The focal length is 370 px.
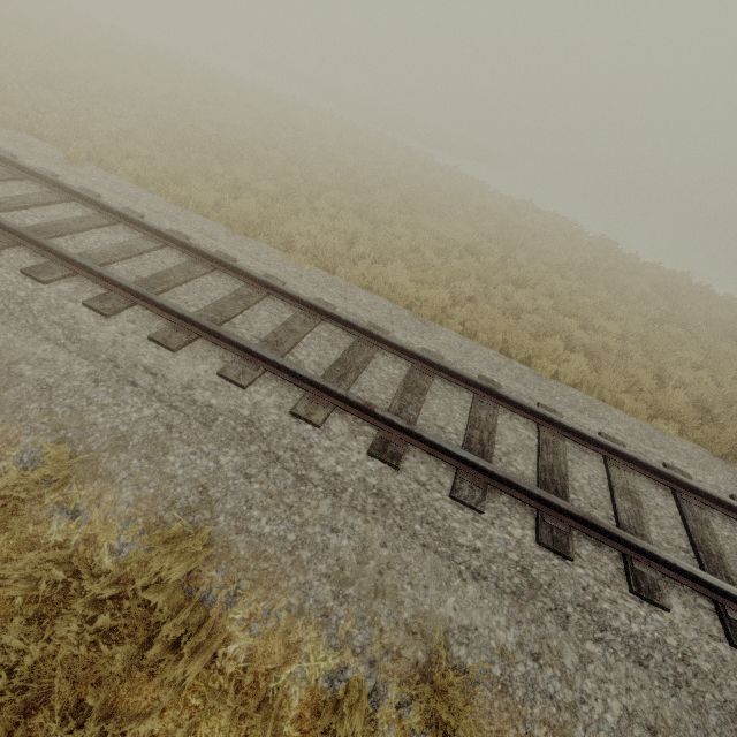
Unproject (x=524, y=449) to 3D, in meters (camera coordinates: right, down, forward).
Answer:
(2.07, 1.08, 4.90)

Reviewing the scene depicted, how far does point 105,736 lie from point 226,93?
2626 centimetres

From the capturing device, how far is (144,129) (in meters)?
11.4

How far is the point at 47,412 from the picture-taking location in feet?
11.7

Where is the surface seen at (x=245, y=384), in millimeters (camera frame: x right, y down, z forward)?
(-1426, 181, 4285)

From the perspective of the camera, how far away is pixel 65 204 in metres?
6.29

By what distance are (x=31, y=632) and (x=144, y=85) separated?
895 inches

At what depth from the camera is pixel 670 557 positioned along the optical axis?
3900 millimetres

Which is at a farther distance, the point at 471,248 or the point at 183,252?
the point at 471,248

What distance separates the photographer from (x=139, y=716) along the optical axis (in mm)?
2559

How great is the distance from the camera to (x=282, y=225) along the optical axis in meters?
9.10

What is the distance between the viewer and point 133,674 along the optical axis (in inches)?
92.4

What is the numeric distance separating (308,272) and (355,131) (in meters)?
21.7

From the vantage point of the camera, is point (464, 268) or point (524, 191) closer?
point (464, 268)

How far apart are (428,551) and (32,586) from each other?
3237 mm

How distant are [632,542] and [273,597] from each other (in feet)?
12.1

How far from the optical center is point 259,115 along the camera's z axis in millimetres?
18688

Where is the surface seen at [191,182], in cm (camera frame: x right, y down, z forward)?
(-472, -496, 984)

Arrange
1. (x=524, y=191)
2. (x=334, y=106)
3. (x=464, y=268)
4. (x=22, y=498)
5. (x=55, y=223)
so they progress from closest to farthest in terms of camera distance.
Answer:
(x=22, y=498) < (x=55, y=223) < (x=464, y=268) < (x=524, y=191) < (x=334, y=106)

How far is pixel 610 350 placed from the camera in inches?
368

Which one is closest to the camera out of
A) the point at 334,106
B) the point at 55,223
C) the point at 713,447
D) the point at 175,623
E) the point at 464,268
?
the point at 175,623

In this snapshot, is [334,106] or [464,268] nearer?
[464,268]
